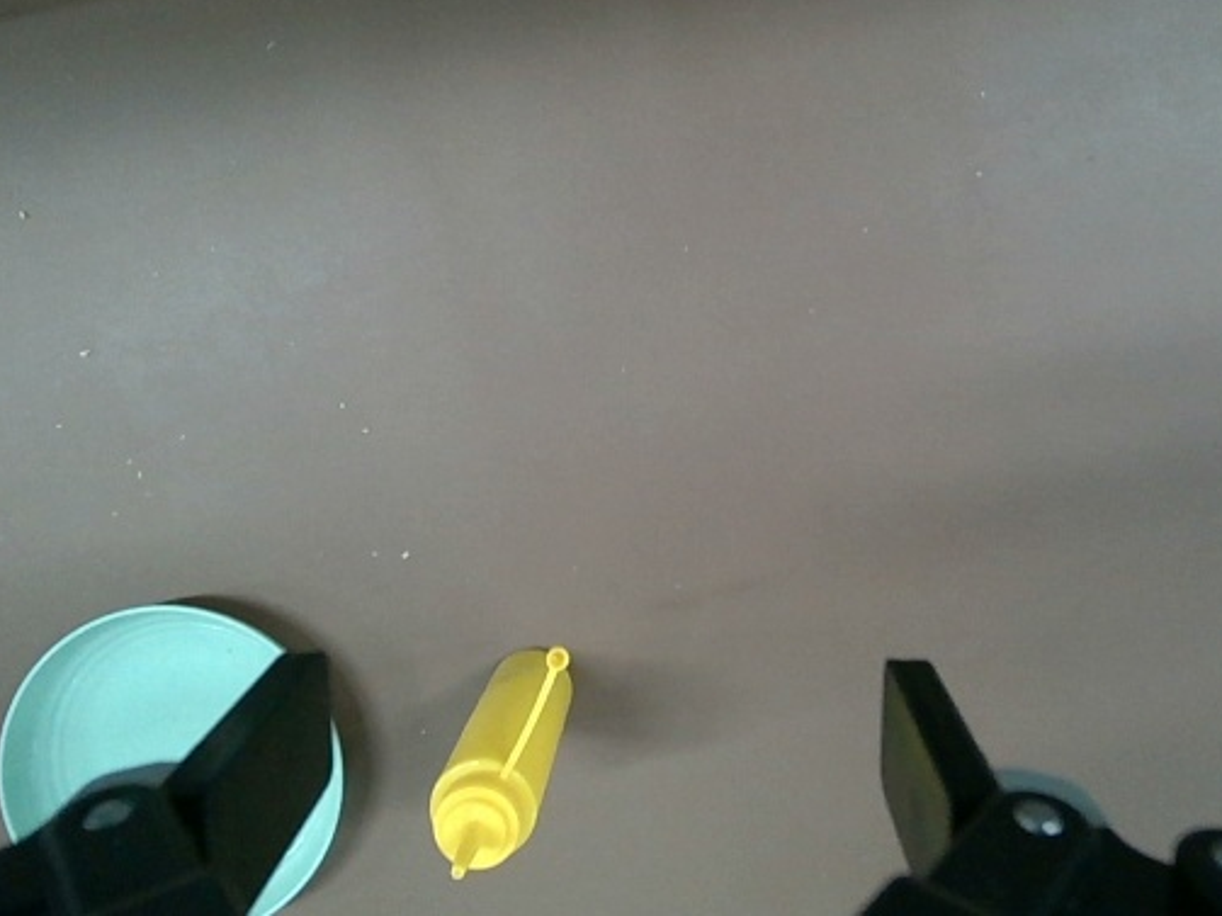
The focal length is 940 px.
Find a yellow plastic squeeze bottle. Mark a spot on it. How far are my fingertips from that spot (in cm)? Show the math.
Where the fingertips would meet: at (617, 679), depth ≈ 16.4 cm
Yellow plastic squeeze bottle: at (487, 795), depth ≈ 40.6 cm
Ahead = object depth - fingertip depth = 40.6 - 16.4 = 24.2 cm
Right of the fingertips ≈ -7.2 cm
Down from the fingertips ≈ 13.9 cm
Total distance = √(ahead² + right² + down²) = √(24.2² + (-7.2)² + 13.9²) = 28.8 cm
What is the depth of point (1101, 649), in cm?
54.9
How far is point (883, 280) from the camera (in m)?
0.542
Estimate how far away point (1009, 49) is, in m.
0.536
